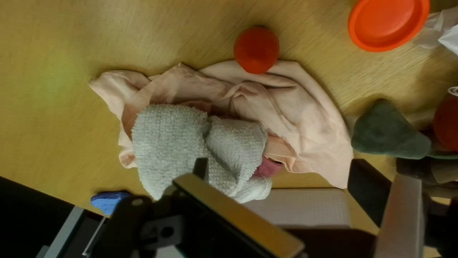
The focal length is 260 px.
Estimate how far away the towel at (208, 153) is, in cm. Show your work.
Real size ≈ 14.2 cm
Opposite edges: (133, 151), (261, 155)
Size in pixels = √((261 − 133)² + (155 − 151)²) = 128 px
Distance = focal length × real size / size in pixels = 260 × 14.2 / 128 = 28.8 cm
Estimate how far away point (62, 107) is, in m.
0.42
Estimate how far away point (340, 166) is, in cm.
37.9
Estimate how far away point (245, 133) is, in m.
0.28
